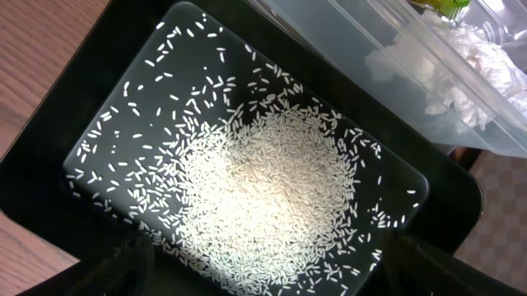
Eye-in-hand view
<question>Please report the distance between the fingertips and the black tray at (37, 204). Reply in plain English.</question>
<answer>The black tray at (37, 204) is located 168 mm from the end effector's fingertips.</answer>
